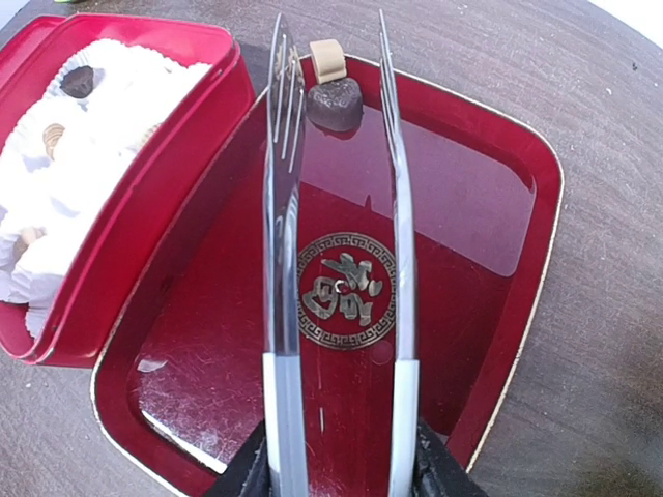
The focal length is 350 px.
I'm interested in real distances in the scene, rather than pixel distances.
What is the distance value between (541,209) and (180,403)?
20.8 cm

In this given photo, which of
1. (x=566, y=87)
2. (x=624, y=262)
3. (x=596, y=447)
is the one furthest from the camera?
(x=566, y=87)

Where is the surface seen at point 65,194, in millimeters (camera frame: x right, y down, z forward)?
(-163, -31, 166)

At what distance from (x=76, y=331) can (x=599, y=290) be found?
0.260 metres

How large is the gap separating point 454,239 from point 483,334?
4.9 centimetres

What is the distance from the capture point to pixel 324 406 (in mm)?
145

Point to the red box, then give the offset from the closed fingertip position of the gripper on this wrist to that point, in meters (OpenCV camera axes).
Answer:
(155,206), offset (-0.082, -0.072, 0.050)

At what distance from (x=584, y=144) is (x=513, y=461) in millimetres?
198

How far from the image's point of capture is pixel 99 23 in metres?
0.176

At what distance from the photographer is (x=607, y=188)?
6.98 inches

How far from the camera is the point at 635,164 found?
18.4 centimetres

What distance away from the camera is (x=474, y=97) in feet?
0.654

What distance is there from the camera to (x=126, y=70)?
198mm

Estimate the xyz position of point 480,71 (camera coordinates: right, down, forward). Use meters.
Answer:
(0.098, -0.120, 0.207)

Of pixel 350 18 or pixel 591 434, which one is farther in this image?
pixel 350 18

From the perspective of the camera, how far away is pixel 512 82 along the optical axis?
205 mm

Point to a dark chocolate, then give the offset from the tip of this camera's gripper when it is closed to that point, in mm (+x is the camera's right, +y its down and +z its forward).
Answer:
(333, 104), offset (-4, -131, 85)

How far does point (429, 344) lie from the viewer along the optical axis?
6.03 inches

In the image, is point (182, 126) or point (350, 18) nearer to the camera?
point (182, 126)

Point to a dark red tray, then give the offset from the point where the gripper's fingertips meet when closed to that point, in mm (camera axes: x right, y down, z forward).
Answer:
(498, 237), offset (82, -59, 76)
